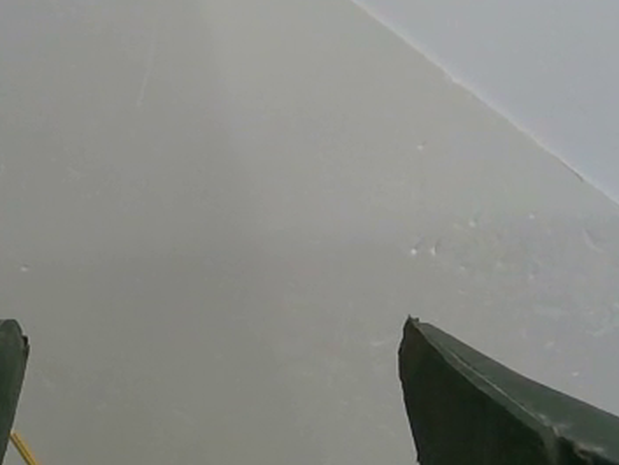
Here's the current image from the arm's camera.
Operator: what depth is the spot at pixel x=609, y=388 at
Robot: 56.7 centimeters
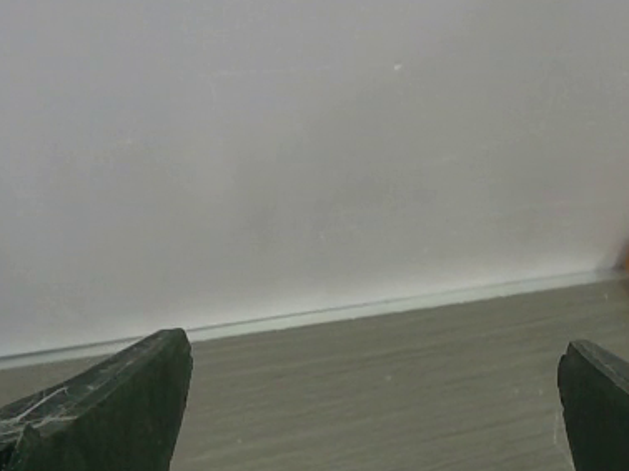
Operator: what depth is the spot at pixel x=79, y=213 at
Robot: 50.2 centimeters
